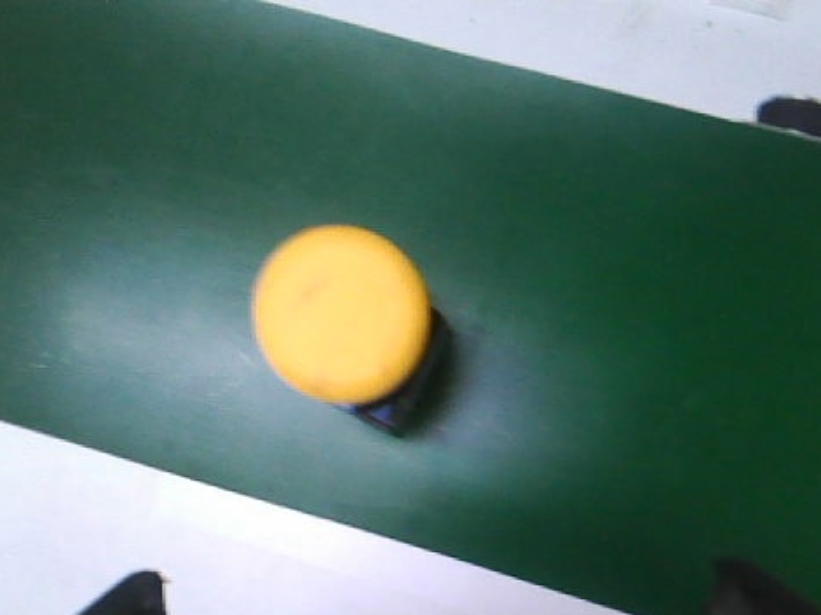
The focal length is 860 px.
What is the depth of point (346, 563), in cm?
32.2
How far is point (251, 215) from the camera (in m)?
0.262
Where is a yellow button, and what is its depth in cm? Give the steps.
Position in the image: (339, 300)
Edge pixels: (253, 315), (429, 315)
Size in the image = 429 − 253 = 176 px
Physical size ≈ 3.5 cm
Distance from the camera = focal length × physical size / size in the image = 860 × 3.5 / 176 = 17.1 cm
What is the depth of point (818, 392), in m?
0.249
